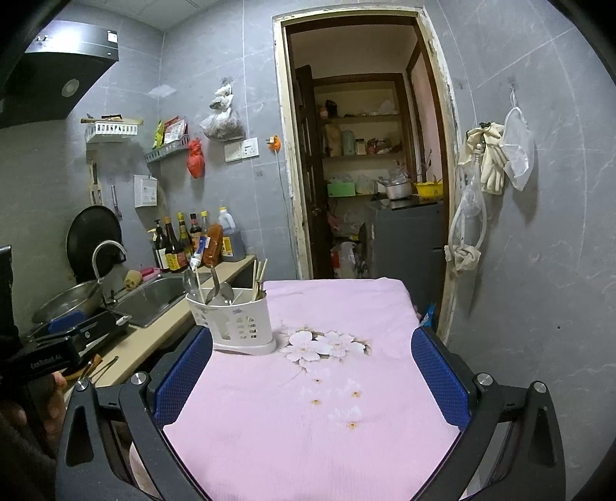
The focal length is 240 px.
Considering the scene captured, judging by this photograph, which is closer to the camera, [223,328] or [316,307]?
[223,328]

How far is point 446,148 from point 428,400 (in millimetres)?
998

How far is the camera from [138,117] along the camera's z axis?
2.756 feet

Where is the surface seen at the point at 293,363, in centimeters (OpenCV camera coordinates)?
(-3.2, 19.9, 42.8)

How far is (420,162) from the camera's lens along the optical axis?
5.890 ft

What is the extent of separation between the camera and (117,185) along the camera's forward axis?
2.639 ft

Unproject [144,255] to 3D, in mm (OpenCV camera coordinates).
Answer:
(-848, -26, 1005)

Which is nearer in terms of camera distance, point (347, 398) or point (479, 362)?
point (347, 398)

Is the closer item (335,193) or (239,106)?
(239,106)

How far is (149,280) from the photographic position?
93.6 cm

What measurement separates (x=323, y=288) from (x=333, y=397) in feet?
1.305

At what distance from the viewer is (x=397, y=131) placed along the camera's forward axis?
1.944m

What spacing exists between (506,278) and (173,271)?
1427 mm

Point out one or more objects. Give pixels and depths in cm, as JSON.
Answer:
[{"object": "cloth", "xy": [327, 385], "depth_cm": 36.5}]

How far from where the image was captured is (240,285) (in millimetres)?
1197

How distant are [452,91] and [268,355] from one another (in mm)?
1181

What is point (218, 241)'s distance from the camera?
1.018m

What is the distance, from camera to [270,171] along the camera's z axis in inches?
38.94
